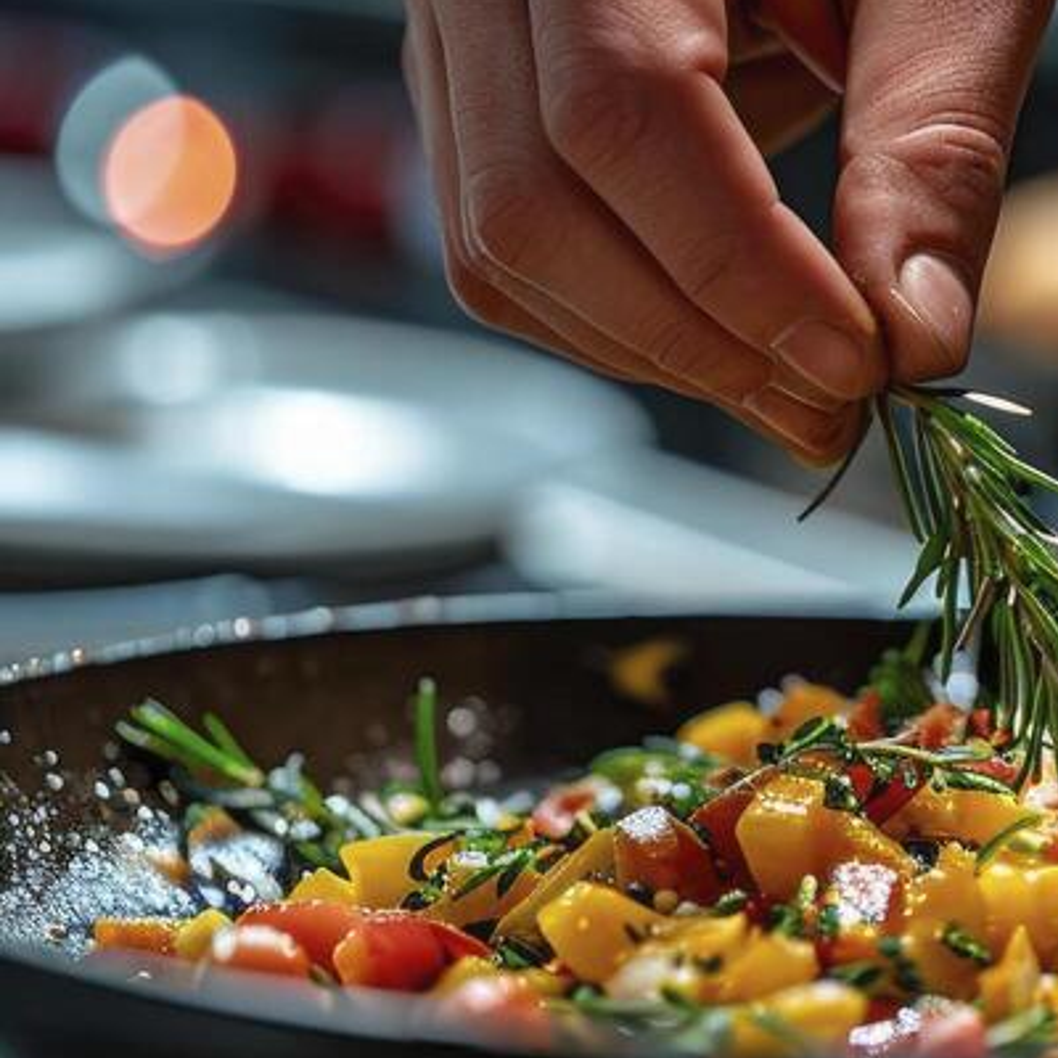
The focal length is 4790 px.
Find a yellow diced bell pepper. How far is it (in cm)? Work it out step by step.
Pixel: (805, 837)
Edge pixels: (739, 831), (905, 853)
Size in the image = sqrt((905 - 739)^2 + (853 - 831)^2) = 167 px
Real size: about 2.3 cm
Depth = focal length * real size / size in the image = 4790 * 2.3 / 167 = 66.0 cm
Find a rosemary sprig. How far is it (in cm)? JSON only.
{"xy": [1017, 601], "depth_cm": 71.0}
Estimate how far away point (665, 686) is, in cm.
78.3
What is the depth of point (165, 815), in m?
0.715
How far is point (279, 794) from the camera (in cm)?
73.1
